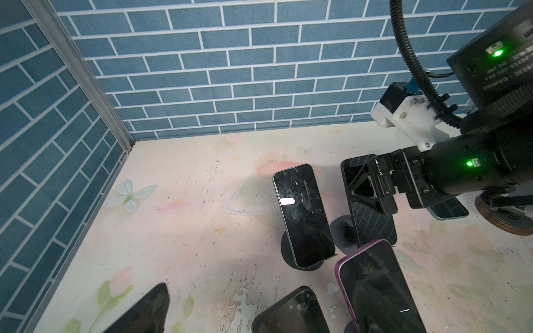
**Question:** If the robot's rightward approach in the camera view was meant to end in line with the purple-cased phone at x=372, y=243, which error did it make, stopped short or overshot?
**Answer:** stopped short

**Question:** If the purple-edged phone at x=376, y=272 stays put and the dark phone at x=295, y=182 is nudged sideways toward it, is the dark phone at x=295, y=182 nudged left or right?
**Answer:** right

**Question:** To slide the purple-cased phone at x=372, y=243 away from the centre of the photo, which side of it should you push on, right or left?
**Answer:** left

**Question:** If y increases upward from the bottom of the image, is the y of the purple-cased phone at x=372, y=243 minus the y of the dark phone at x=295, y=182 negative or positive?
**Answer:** negative

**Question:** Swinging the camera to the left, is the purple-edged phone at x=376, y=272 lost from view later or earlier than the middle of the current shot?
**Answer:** earlier

